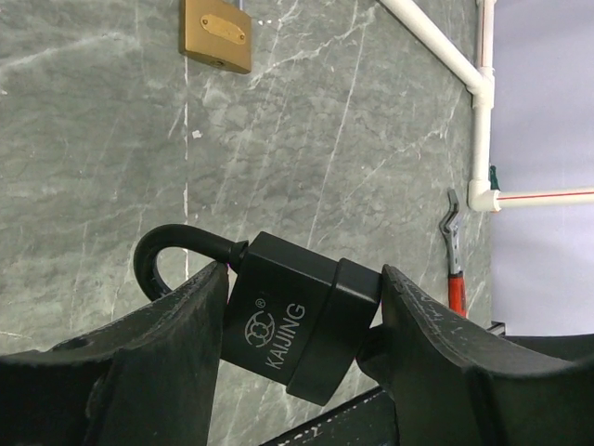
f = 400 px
> Depth estimate for the point at [187, 33], please.
~286 mm.
> How far off is the point at [89, 75] from whoever took this picture?
~255 mm.
> depth of the point at [555, 278]
~678 mm.
> Depth check: is the point at [51, 314] in front of the point at [468, 86] from the camera's point of view?
Yes.
> Looking at this photo, is the point at [361, 29] or the point at [583, 242] farther from where the picture was taken?
The point at [583, 242].
> What distance separates the point at [187, 33] from the point at [361, 29]?
~233 mm.
> Distance of the point at [468, 86] relative to the point at [89, 75]?
~566 mm.
